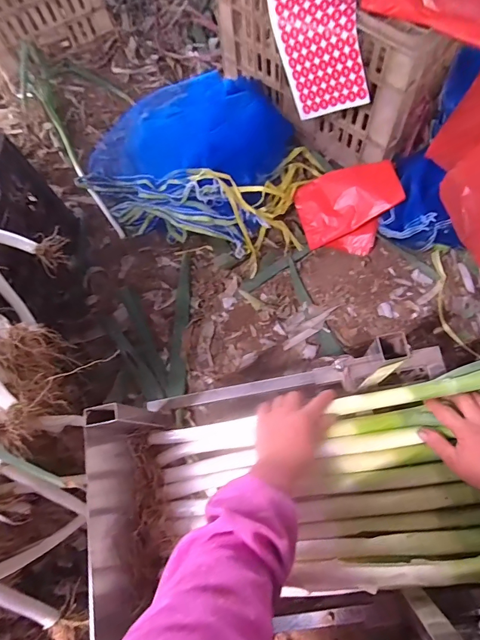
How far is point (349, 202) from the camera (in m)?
0.778
